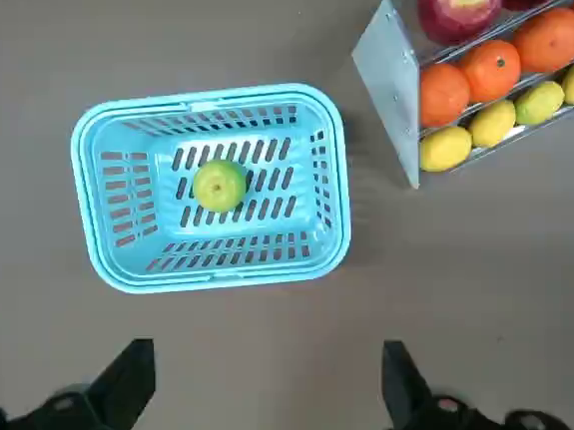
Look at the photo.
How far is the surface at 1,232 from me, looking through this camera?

about 65.4 centimetres

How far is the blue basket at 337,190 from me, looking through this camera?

about 45.9 centimetres

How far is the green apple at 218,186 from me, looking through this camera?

about 57.3 centimetres

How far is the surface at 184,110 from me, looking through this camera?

about 45.8 centimetres

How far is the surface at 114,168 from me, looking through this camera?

about 51.9 centimetres

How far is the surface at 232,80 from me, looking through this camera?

about 61.6 centimetres

